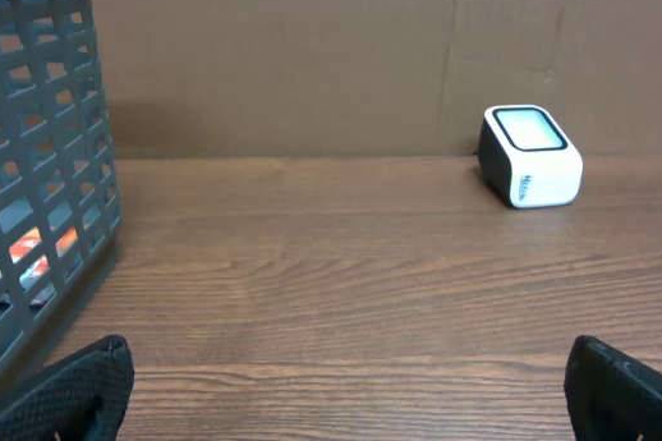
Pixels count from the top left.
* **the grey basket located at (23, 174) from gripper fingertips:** 23.9 cm.
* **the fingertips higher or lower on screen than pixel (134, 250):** Lower.
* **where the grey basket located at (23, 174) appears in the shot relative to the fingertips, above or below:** Above.
